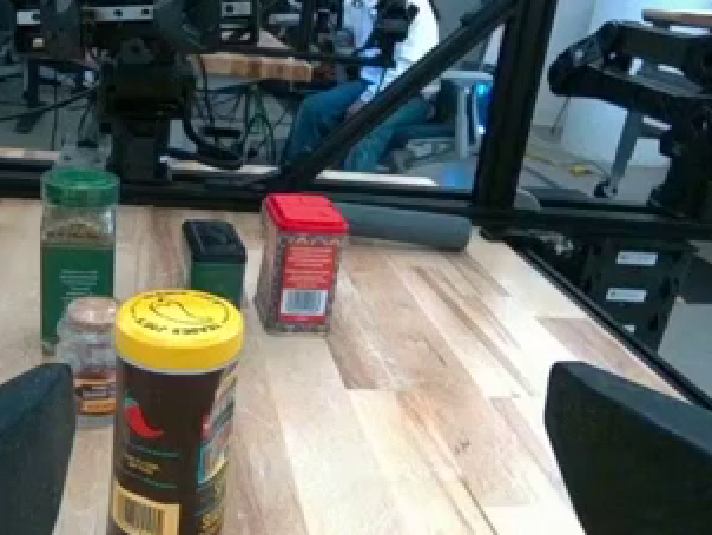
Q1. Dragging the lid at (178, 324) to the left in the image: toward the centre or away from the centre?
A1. away from the centre

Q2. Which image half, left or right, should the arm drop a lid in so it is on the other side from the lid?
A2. right

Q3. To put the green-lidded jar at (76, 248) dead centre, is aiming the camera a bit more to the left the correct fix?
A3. yes

